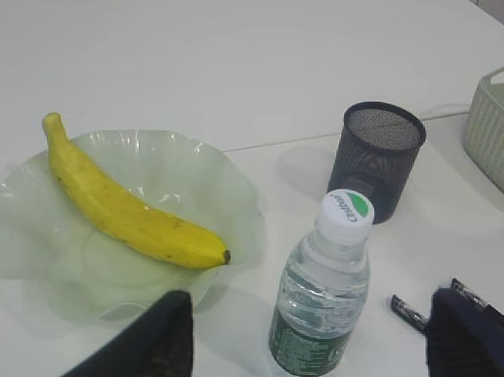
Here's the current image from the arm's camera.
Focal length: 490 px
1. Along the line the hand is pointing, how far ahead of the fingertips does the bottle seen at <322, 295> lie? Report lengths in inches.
6 in
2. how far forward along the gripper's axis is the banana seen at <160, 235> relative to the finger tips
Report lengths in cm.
28 cm
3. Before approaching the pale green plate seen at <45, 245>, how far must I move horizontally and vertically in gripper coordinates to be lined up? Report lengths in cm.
Left 22 cm, then down 12 cm
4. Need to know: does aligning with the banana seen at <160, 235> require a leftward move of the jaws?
Yes
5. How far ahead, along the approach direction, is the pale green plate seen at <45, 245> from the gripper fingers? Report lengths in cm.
27 cm
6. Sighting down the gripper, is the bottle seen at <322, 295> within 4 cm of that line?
No
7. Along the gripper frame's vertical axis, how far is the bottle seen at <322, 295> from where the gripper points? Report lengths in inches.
Down 4 in
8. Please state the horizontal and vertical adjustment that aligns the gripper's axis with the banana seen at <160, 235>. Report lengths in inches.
Left 5 in, then down 4 in
